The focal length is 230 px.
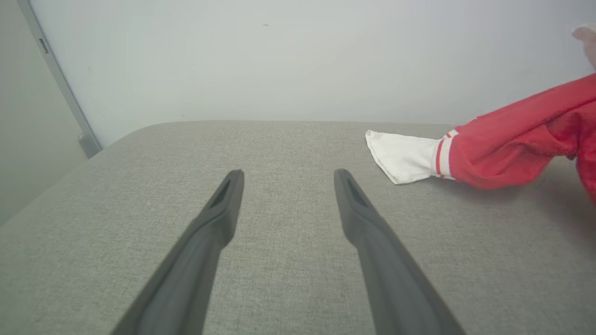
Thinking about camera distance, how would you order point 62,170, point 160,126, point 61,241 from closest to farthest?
point 61,241
point 160,126
point 62,170

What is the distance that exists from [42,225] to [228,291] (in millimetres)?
243

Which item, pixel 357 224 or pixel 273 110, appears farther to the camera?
pixel 273 110

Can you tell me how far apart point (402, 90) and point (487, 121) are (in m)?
0.39

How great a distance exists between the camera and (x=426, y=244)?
0.20m

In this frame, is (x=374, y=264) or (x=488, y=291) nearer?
(x=374, y=264)

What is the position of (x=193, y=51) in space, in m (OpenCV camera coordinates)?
(-0.258, -0.280, 0.571)

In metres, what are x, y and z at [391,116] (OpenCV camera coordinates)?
(0.269, -0.124, 0.624)

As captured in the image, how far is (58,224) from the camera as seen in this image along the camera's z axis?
0.794 feet

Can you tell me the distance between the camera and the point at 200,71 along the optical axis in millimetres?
598

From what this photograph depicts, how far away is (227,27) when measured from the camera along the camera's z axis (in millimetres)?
534

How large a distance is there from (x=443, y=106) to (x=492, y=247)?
0.51m

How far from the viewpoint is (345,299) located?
16.9 cm

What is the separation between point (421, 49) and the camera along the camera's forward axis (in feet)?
1.72

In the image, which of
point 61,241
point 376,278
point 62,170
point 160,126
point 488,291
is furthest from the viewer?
point 62,170

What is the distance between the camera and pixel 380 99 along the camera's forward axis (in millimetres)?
599

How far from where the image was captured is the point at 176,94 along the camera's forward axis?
0.64m

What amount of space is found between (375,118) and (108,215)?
1.980ft

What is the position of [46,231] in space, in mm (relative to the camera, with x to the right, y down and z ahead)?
(-271, 77, 234)

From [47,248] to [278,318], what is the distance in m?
0.24

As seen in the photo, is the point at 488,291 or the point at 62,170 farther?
the point at 62,170

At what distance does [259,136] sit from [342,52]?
31.9 centimetres

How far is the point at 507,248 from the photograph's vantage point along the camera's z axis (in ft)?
0.64
